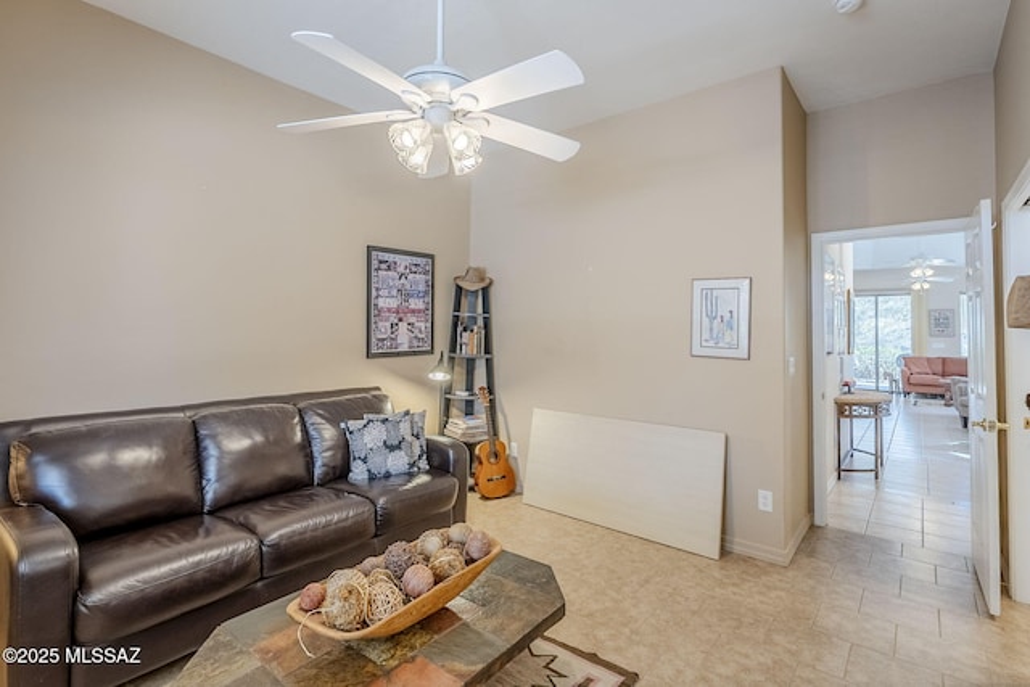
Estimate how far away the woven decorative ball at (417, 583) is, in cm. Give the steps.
Edge pixels: (402, 591), (432, 571)
Physical span ≈ 10.6 cm
Span in pixels = sqrt((432 - 402)^2 + (591 - 571)^2) = 36 px
Focal length ≈ 510 px
Depth = focal length * physical span / span in pixels = 510 * 10.6 / 36 = 150.2 cm
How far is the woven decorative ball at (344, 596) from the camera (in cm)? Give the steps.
Edge pixels: (345, 569), (344, 632)
Physical span ≈ 17.5 cm
Span in pixels = sqrt((345 - 344)^2 + (632 - 569)^2) = 63 px
Depth = focal length * physical span / span in pixels = 510 * 17.5 / 63 = 141.7 cm
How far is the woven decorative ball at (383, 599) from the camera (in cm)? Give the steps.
Edge pixels: (376, 580), (376, 623)
Physical span ≈ 12.1 cm
Span in pixels = 623 - 580 = 43 px
Depth = focal length * physical span / span in pixels = 510 * 12.1 / 43 = 143.5 cm
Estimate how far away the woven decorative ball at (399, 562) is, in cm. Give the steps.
Edge pixels: (413, 543), (387, 569)
Physical span ≈ 11.9 cm
Span in pixels = sqrt((413 - 387)^2 + (569 - 543)^2) = 37 px
Depth = focal length * physical span / span in pixels = 510 * 11.9 / 37 = 164.0 cm
